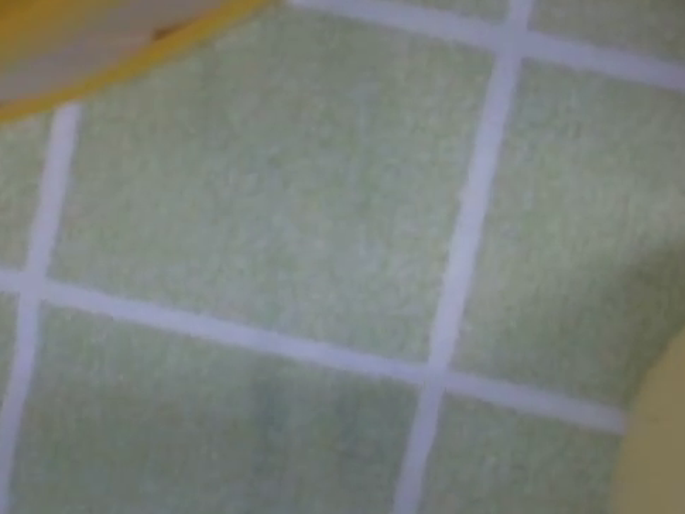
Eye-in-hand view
Question: At what distance from the camera does point (x=391, y=250) appear (cm)? Return JSON.
Answer: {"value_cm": 14.3}

Question: Quick one: depth of point (x=504, y=507) (cm)? Return JSON.
Answer: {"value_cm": 14.7}

Question: What's the distance between point (x=581, y=103) and point (x=504, y=507) (cm)? Return JSON.
Answer: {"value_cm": 4.7}

Question: Camera distance of point (x=581, y=103) (cm)? Return JSON.
Answer: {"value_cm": 13.7}

Question: camera to point (x=572, y=305) distance pls
(in cm) Return JSON.
Answer: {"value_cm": 14.1}

Question: Point (x=627, y=487) is how far from the camera (cm)? Return JSON.
Answer: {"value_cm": 12.8}

